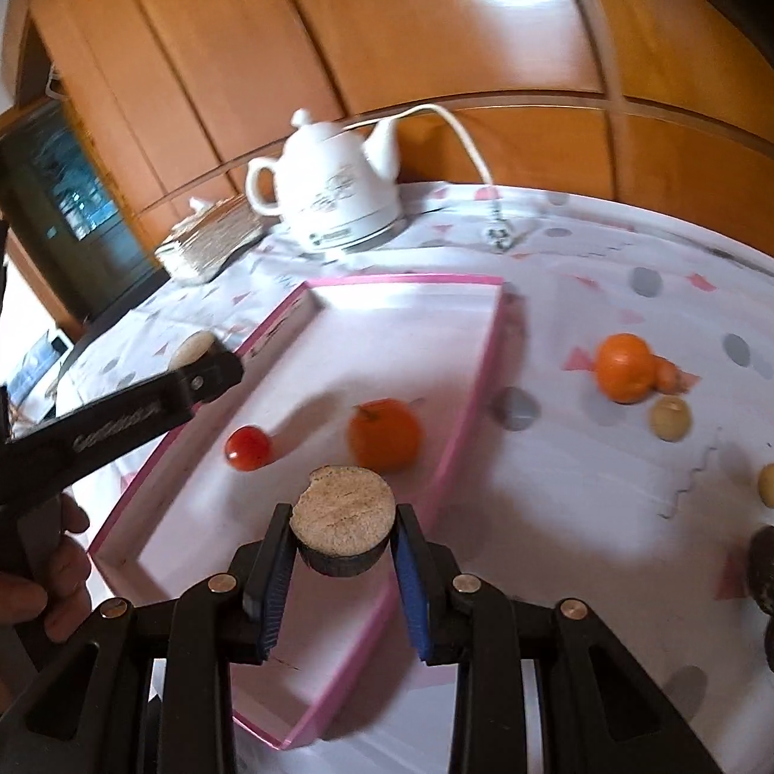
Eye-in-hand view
Suppose both were swapped for identical balls at the same spots. Which ball would appear tinier, the orange fruit located at (385, 433) or the white kettle?
the white kettle

With two side-by-side cameras at this spot, which would have the smaller pixel offset between views: the white kettle or the orange fruit located at (385, 433)?
the white kettle

